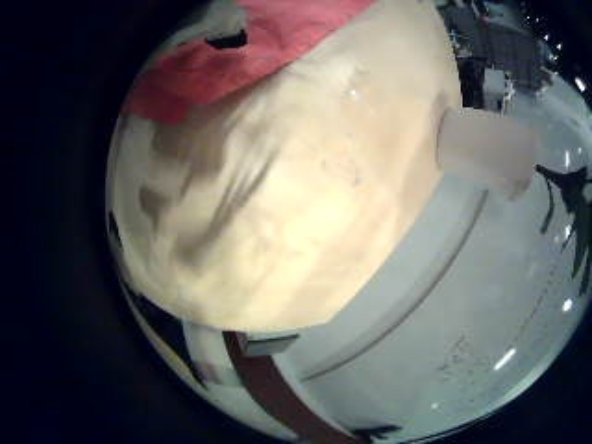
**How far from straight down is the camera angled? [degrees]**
38 deg

